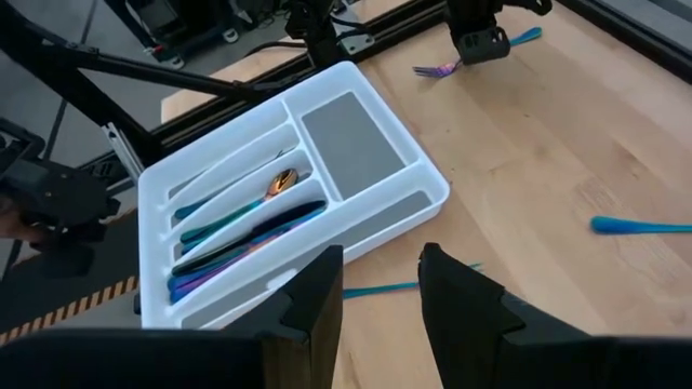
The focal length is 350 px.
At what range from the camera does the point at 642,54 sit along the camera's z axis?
45.0cm

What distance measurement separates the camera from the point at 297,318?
0.200ft

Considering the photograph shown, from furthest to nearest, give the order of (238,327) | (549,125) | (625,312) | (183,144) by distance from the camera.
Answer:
1. (183,144)
2. (549,125)
3. (625,312)
4. (238,327)

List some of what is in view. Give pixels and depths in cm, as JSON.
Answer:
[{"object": "spoon", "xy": [279, 183], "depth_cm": 47.9}]

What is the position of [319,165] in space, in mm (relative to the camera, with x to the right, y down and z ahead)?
(-36, -41, 468)

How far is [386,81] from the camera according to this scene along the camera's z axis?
572mm

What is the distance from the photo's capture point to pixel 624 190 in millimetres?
370

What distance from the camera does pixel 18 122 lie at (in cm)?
280.3

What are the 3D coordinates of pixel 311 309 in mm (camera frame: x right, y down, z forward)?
(-6, 21, 64)

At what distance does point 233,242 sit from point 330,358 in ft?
1.36

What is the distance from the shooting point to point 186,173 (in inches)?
22.16

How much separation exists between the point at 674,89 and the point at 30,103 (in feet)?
13.16

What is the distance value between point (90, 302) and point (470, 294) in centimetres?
203.8

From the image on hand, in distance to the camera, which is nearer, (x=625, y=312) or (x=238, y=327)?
(x=238, y=327)

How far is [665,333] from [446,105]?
35.0cm

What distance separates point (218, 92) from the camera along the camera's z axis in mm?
577

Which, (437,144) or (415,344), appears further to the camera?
(437,144)

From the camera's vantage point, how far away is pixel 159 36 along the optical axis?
96.61 inches
